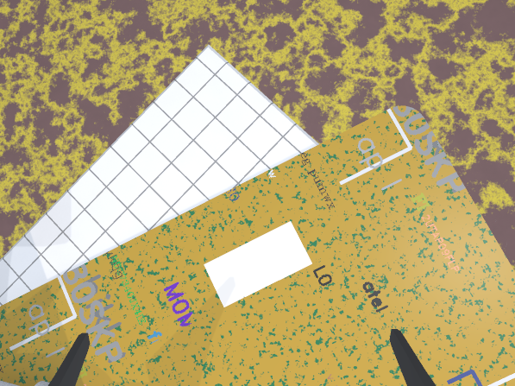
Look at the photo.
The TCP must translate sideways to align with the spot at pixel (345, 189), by 6cm right.
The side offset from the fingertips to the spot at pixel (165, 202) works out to 4cm left.
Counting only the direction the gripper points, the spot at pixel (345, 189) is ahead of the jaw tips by 13cm.
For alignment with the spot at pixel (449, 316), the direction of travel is right.
